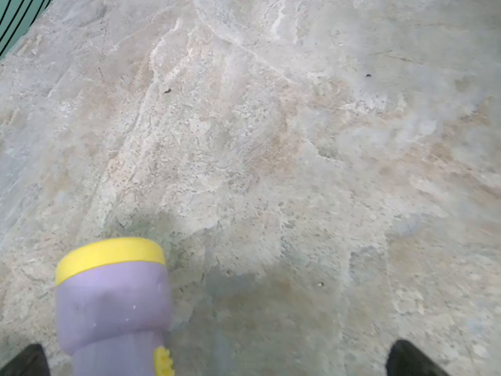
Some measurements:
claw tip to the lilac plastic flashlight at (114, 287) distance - 5.2 cm
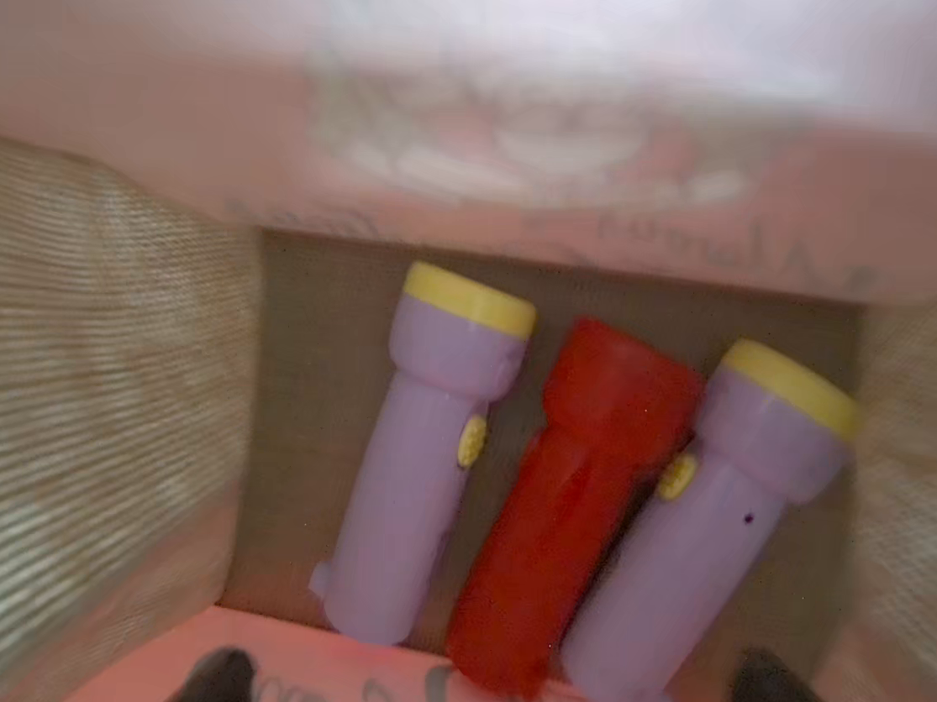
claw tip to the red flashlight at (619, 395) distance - 9.6 cm
